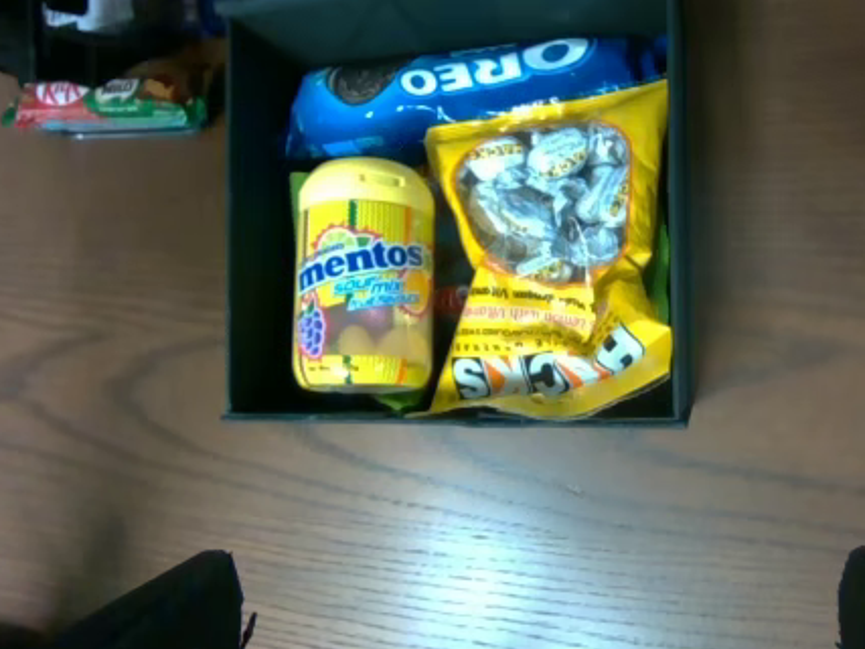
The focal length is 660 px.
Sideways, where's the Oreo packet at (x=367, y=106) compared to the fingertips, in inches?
3.1in left, approximately.
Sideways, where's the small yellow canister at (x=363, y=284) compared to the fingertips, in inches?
2.6in left, approximately.
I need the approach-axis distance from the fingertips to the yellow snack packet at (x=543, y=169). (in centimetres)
That'd be 20.9cm.
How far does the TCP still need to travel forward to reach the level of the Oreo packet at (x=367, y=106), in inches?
That'd be 10.1in.
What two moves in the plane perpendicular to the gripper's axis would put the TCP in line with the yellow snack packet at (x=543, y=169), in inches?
It's 0.2in right and 1.2in up in the gripper's frame.
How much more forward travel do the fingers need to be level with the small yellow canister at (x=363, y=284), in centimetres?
Close to 17.1cm.
